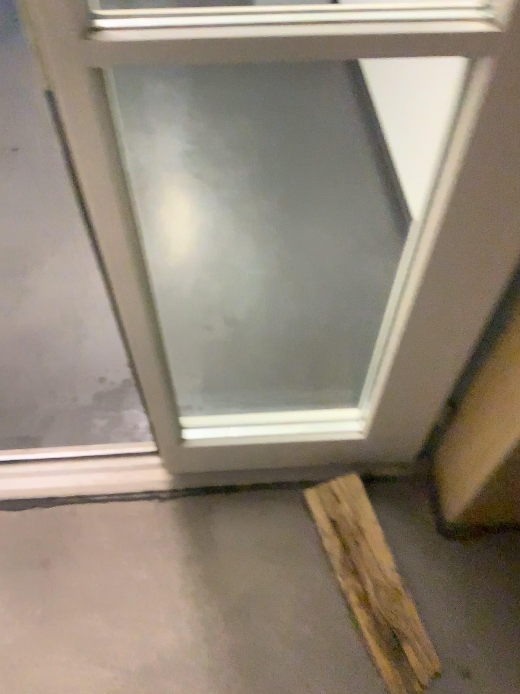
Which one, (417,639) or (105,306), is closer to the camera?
(417,639)

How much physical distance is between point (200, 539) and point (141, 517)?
133 millimetres

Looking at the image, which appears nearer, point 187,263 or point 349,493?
point 349,493

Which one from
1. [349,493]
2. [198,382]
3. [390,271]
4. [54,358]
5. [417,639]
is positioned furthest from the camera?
[390,271]

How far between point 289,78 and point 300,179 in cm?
60

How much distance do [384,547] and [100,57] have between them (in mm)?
956

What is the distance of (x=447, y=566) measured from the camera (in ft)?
3.73

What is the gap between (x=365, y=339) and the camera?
1444mm

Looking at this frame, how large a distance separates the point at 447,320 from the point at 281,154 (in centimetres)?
123

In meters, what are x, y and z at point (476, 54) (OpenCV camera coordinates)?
(0.21, -0.28, 0.57)

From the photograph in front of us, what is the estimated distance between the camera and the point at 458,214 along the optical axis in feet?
2.41

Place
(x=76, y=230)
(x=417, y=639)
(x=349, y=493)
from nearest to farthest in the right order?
(x=417, y=639), (x=349, y=493), (x=76, y=230)

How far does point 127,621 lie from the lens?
1.08 metres

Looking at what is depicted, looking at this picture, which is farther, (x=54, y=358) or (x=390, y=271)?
(x=390, y=271)

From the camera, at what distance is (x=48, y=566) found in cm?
114

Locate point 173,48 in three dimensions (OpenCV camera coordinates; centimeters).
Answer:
(-8, -27, 55)

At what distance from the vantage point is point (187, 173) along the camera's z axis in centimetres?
186

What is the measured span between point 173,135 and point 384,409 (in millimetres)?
1276

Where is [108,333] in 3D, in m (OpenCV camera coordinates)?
(-0.40, -0.02, 1.53)

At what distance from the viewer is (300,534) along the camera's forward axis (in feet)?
3.86

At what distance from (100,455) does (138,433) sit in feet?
0.35

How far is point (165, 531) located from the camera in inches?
46.4

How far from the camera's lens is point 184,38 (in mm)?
545
